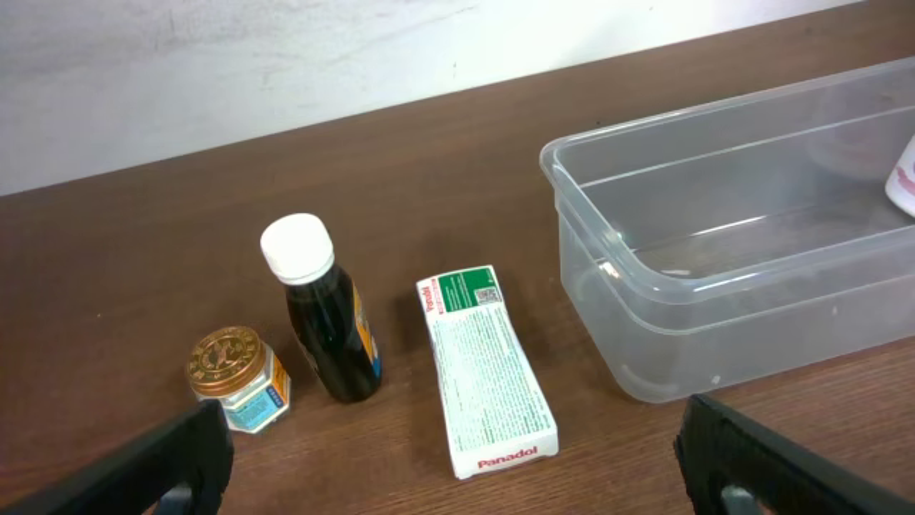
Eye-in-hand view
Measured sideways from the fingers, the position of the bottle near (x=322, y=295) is 2.5 in left.
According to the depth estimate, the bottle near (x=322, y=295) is 8.7 in from the camera.
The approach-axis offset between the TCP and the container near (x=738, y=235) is 9.3 in.
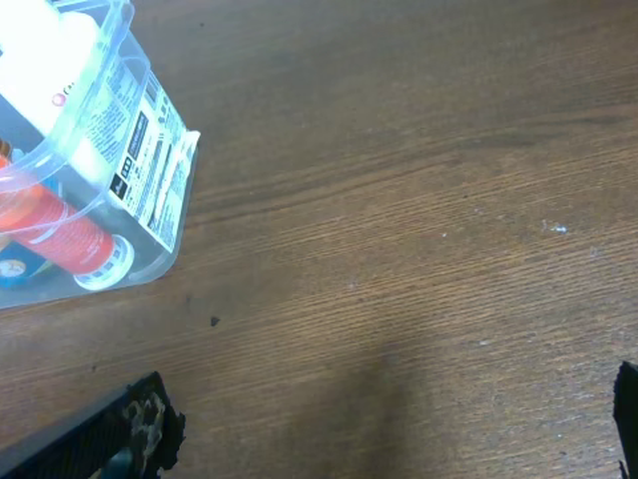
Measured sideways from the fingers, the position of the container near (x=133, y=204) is 4.6 in left.
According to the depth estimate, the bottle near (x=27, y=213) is 7.1 in from the camera.
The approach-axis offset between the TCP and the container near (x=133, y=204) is 4.9 in.
